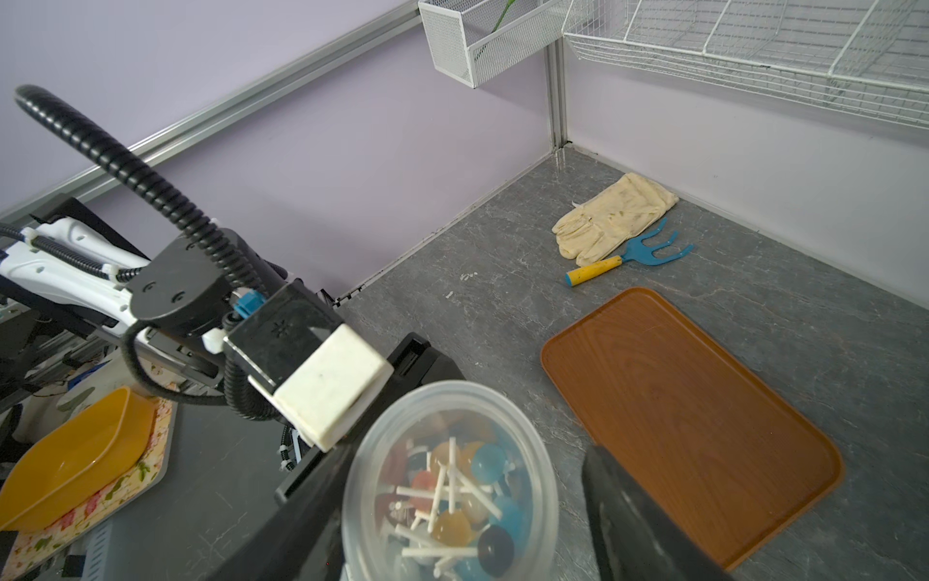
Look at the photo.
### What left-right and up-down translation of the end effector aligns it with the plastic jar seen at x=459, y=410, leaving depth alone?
0.1 inches left, then 0.3 inches up

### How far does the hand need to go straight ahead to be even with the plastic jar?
0.5 inches

